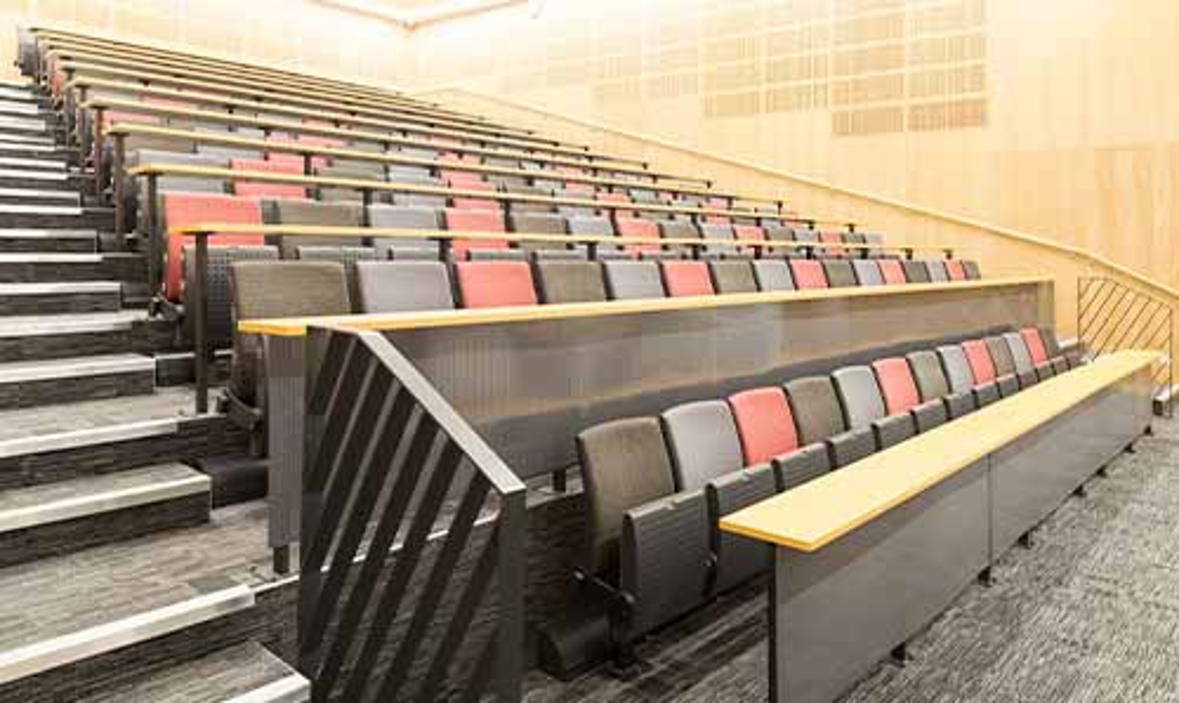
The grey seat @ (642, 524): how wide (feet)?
1.3 feet.
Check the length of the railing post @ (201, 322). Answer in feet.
2.2 feet.
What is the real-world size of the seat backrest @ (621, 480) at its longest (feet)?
1.8 feet.
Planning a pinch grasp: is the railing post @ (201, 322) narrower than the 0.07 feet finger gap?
No.
